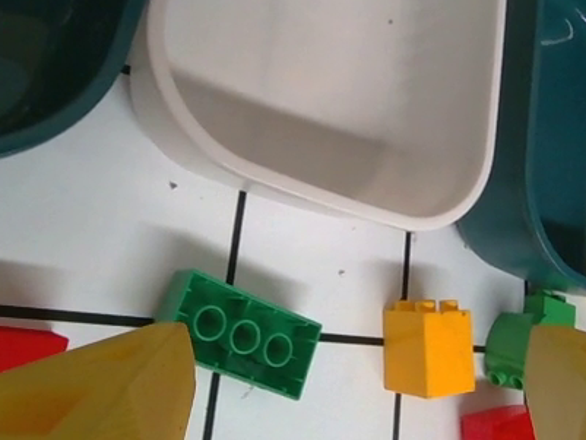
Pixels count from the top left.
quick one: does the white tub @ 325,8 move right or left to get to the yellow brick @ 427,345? Right
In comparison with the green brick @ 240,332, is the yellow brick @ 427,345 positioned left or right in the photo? Right
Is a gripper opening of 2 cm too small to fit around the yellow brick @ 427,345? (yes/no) Yes
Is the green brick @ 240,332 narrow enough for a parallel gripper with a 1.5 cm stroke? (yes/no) No
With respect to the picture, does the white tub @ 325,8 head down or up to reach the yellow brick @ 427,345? Down
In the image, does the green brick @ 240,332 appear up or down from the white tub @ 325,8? Down
